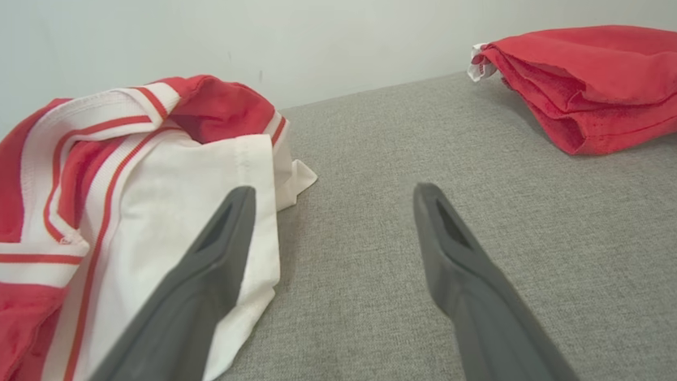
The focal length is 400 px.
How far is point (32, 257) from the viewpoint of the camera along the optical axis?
0.171 metres

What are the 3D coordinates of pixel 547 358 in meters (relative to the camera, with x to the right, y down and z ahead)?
(0.034, 0.027, 0.063)

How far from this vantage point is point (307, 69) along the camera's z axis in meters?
0.571

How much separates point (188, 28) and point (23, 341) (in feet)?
1.585

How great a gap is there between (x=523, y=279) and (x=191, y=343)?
6.35 inches

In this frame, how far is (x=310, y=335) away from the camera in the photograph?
188 mm

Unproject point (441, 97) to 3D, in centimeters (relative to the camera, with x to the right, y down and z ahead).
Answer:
(9.6, -8.7, 36.4)

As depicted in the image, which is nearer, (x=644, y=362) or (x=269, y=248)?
(x=644, y=362)

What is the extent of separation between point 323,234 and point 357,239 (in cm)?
2.2

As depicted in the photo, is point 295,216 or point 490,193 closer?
point 490,193

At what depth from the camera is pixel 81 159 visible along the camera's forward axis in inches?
7.56

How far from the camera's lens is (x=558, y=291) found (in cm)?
17.7

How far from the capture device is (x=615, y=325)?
160 millimetres

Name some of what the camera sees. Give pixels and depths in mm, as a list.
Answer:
- garment (105, 222): 187 mm

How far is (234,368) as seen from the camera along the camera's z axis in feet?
0.604

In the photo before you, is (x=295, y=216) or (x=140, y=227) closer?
(x=140, y=227)

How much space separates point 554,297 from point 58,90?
0.682 metres

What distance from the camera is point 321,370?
17.4 cm
